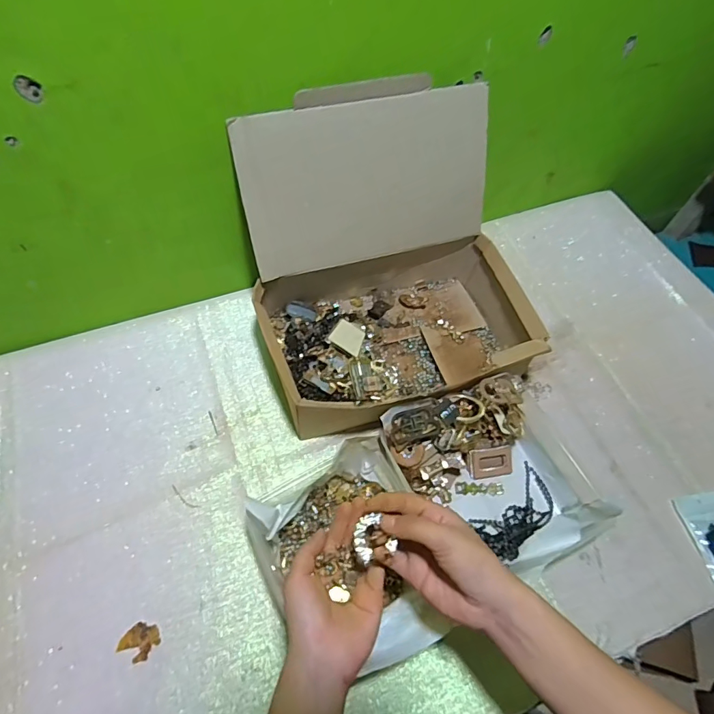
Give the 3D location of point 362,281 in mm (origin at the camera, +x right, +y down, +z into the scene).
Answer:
(7, -115, 681)

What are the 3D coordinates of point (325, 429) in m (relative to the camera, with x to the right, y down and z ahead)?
(-0.040, 0.091, 0.581)

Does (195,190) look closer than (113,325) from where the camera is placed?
Yes

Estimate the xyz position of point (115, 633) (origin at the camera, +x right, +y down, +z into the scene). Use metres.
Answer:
(-0.253, 0.287, 0.478)

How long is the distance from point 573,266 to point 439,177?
0.32 metres

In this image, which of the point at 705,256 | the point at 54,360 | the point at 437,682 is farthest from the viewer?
the point at 705,256

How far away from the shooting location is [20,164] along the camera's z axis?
428 millimetres

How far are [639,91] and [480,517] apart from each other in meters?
0.72

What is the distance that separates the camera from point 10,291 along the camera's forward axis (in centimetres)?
54.9

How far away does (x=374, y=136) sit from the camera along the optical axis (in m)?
0.54

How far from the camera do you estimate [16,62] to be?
364 mm

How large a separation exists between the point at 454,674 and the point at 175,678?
0.28 m

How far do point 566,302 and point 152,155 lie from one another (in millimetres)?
611

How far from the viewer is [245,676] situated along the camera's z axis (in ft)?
1.52

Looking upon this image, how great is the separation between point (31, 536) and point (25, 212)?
14.27 inches

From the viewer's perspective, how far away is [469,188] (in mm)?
594

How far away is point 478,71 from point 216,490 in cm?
60.0

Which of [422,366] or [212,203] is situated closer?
[212,203]

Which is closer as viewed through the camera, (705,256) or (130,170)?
(130,170)

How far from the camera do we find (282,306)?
638mm

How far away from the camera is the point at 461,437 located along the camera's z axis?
21.14 inches

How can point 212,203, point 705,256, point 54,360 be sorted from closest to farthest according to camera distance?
point 212,203 < point 54,360 < point 705,256

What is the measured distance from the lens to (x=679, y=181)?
867 millimetres
